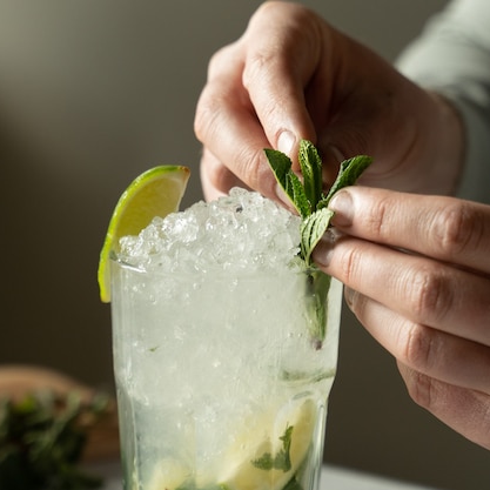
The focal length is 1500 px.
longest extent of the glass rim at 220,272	7.3 cm
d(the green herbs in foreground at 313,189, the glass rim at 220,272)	4.6 cm
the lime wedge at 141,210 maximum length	5.6 cm
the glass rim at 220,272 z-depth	51.3 cm
